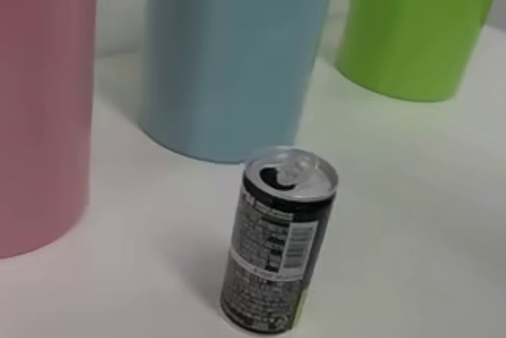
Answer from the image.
Exceeds 9 cm in width: the can? nope
Length of the can (longest side)? Tip to tip, the can measures about 11.3 cm.
